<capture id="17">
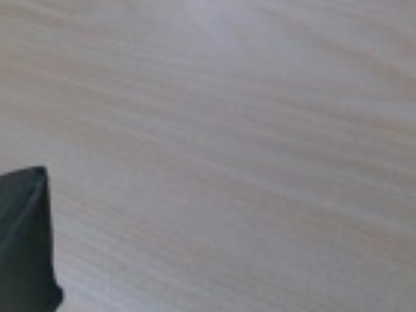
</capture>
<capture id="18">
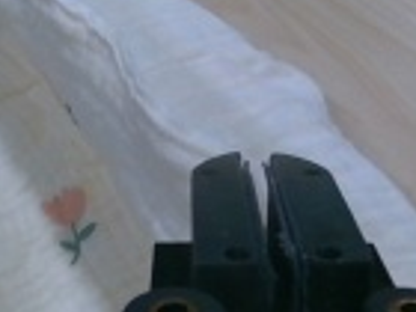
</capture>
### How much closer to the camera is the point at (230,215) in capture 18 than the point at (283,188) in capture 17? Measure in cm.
8.5 centimetres

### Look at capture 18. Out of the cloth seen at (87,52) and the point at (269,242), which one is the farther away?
the cloth seen at (87,52)

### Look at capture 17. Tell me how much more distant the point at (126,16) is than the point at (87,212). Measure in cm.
approx. 5.9 centimetres

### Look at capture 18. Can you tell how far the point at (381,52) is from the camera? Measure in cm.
approx. 27.0 centimetres

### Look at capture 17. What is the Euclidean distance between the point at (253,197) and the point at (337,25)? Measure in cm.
approx. 7.7 centimetres

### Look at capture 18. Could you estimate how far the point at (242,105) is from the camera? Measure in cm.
approx. 24.4 centimetres

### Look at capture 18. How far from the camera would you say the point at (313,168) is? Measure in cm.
approx. 10.3 centimetres

